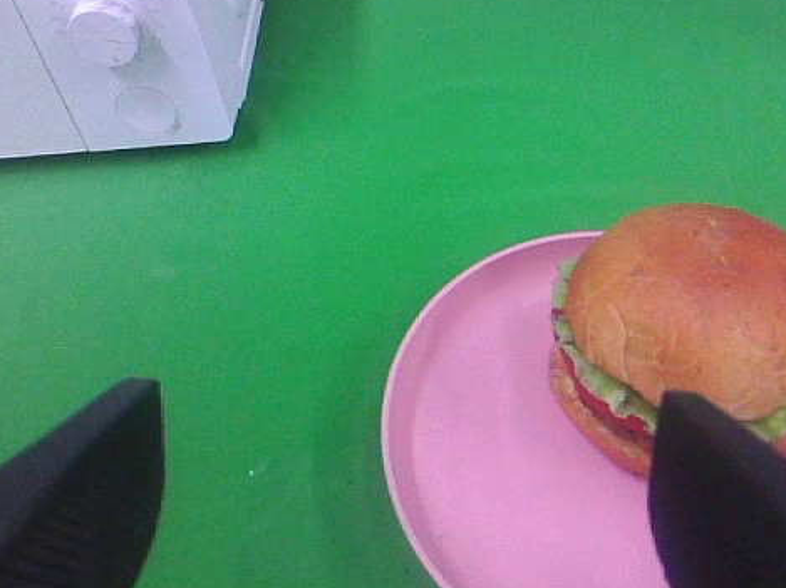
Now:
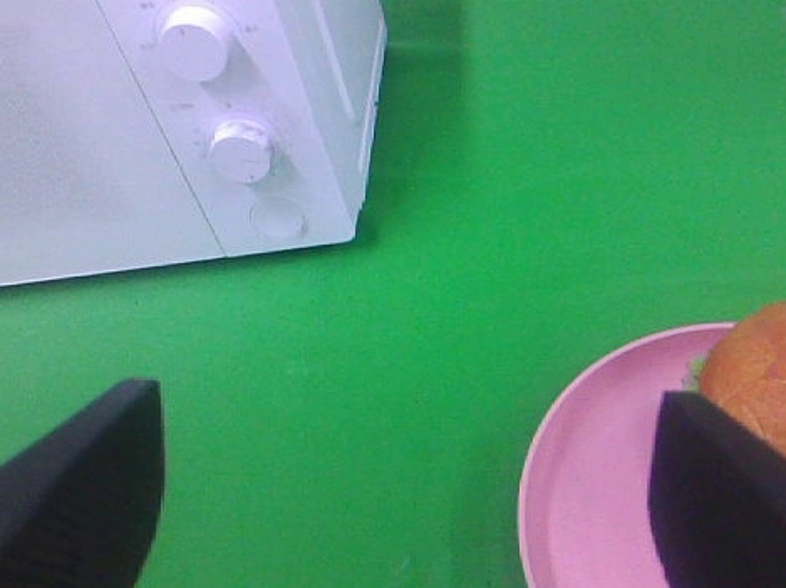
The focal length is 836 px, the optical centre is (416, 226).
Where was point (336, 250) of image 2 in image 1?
[211, 150]
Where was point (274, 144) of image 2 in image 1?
[141, 24]
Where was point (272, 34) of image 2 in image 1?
out of view
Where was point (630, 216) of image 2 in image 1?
[518, 128]
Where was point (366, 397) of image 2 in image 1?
[236, 300]
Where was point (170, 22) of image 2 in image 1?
out of view
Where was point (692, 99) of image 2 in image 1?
[587, 15]
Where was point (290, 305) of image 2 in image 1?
[160, 204]
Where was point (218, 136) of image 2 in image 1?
[78, 10]
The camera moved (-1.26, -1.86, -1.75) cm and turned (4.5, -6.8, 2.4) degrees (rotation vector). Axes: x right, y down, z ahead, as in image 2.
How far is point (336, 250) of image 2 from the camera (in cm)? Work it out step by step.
In image 1: (211, 150)
Lens distortion: small
Corrected for the turn = (211, 150) rotated by (-4.5, 6.8, -2.4) degrees = (313, 223)
Disparity in y = 223 - 250 = -27 px
Pixels from centre = 223 - 226 = -3 px
Depth = (focal length · move down - pixels from centre · move ahead) / disparity = (836 · (-1.86) - (-3) · (-1.75)) / (-27) = (-1554.96 - 5.25) / (-27) = -1560.21 / (-27) = 57.8 cm
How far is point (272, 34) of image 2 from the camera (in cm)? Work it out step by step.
In image 1: out of view, so can't triangulate
Estimated depth ≈ 45.7 cm
